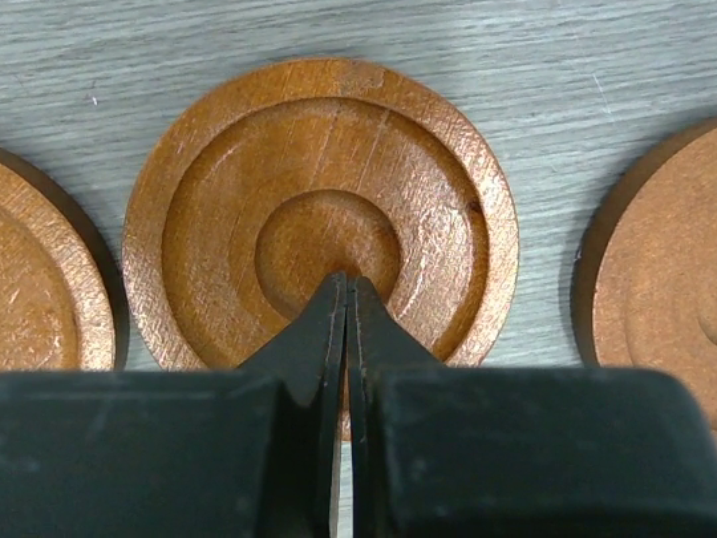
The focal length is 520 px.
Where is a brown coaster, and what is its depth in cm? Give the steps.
Pixel: (310, 169)
Endpoints: (128, 215), (513, 209)
Apparent size = sqrt((513 - 128)^2 + (215 - 209)^2) = 385 px
Actual size: about 10.2 cm
Depth = focal length * actual size / apparent size = 520 * 10.2 / 385 = 13.8 cm
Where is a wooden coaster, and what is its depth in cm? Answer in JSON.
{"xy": [681, 279], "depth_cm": 15.4}
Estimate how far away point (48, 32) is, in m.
0.136
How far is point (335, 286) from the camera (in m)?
0.132
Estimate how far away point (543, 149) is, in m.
0.152
